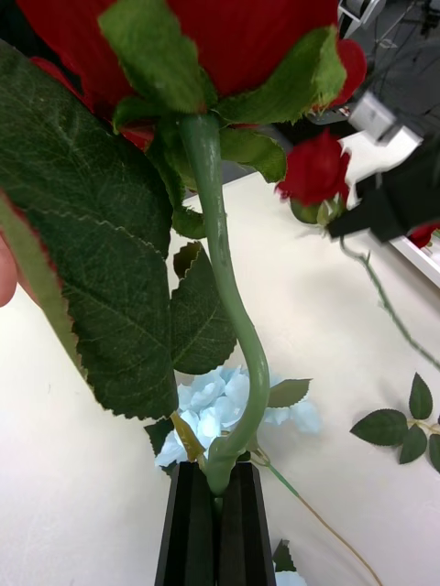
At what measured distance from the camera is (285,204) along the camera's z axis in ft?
2.149

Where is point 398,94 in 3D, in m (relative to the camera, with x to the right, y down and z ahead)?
(1.433, -1.583, 2.828)

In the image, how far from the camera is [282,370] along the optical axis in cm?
47.4

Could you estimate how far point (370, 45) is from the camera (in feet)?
7.394

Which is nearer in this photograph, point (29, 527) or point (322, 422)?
point (29, 527)

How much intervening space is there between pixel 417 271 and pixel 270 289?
0.952 ft

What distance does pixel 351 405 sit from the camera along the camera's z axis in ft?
1.532

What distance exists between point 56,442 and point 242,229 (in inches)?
15.98

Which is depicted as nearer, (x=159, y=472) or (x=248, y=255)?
(x=159, y=472)

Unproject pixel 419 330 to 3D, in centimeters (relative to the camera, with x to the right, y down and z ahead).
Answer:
(31.5, 5.9, 55.9)

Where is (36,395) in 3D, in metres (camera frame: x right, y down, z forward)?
(-0.200, 0.113, 0.394)

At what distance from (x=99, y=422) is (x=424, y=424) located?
412 mm

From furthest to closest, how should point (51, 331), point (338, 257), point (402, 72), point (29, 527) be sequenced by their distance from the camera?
point (402, 72) > point (338, 257) > point (51, 331) > point (29, 527)

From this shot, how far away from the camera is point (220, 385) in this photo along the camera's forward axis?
1.169ft

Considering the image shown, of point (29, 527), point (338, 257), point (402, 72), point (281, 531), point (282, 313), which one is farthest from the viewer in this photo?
point (402, 72)

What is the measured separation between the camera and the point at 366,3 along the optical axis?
5.806 ft

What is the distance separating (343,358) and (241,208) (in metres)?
0.302

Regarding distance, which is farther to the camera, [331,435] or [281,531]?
[331,435]

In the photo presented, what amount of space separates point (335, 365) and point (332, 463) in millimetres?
128

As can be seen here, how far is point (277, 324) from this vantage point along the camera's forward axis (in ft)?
1.677

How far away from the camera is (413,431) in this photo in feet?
1.497

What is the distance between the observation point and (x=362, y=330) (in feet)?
1.762

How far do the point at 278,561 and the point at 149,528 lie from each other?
13.0 cm
